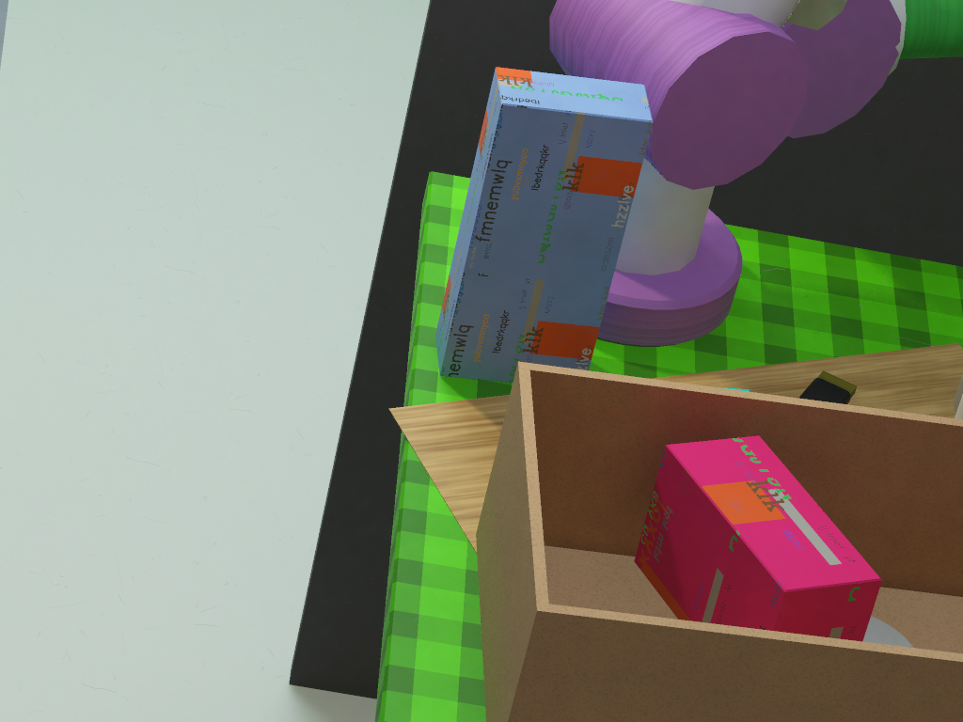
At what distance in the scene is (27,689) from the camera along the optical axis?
8.451ft

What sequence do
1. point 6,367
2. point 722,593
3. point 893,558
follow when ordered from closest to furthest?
point 722,593
point 893,558
point 6,367

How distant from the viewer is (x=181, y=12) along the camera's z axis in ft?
11.240

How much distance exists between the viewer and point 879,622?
1.764 metres

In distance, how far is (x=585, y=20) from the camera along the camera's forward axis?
6.351 ft

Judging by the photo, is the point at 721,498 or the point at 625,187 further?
the point at 625,187

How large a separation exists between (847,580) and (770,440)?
145 mm

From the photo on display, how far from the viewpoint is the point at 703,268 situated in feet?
6.600

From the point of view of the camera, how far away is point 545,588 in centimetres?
160.6

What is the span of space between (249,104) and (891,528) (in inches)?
62.80

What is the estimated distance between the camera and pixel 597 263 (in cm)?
189.1

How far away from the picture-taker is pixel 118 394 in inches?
113.97

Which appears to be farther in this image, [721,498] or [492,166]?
[492,166]

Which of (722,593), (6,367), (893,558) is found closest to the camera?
(722,593)

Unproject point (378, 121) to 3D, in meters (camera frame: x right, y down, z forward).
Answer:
(-0.103, -0.240, 3.329)

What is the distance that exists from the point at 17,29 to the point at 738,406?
1723 mm

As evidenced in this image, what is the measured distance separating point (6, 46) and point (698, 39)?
1.555 meters

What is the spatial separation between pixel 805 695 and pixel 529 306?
1.190 ft

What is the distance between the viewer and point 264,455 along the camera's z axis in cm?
286.5

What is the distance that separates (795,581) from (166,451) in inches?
50.08

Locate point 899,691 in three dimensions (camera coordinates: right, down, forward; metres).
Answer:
(0.206, 0.163, 1.631)

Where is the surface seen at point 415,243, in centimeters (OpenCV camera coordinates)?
(-4.8, -8.4, 238.5)

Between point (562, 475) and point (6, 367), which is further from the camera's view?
point (6, 367)
